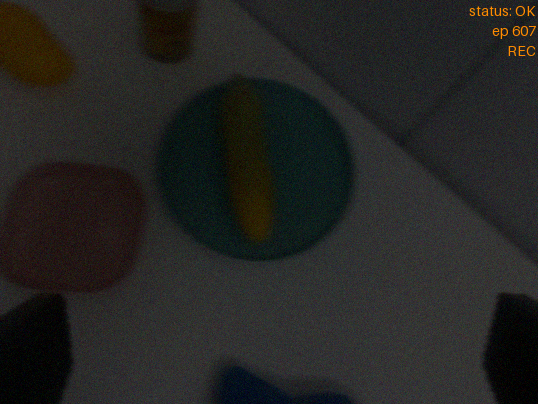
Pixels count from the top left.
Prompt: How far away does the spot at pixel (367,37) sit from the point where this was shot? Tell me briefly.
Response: Looks like 58.8 cm.

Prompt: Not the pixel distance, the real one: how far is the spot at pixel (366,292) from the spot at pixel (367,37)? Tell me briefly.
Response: The distance is about 29.3 cm.

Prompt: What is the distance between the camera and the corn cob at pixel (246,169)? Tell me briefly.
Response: 54.6 cm from the camera.

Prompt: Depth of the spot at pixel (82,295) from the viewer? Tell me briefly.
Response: The spot at pixel (82,295) sits about 51.1 cm away.

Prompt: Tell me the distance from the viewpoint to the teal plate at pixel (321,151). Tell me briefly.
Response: 60.6 cm from the camera.

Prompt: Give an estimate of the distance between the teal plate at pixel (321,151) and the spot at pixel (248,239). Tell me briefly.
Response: That's roughly 14.3 cm.

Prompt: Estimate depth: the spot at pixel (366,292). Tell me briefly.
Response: About 56.4 cm.

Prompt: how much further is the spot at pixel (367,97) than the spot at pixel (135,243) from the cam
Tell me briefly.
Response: About 10.8 cm further away.

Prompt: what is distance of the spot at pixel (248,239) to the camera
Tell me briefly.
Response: I'd say 55.4 cm.

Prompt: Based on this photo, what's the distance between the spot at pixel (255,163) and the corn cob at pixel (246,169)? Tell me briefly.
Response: Just about 1.2 cm.

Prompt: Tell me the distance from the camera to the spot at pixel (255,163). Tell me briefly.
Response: Around 54.9 cm.

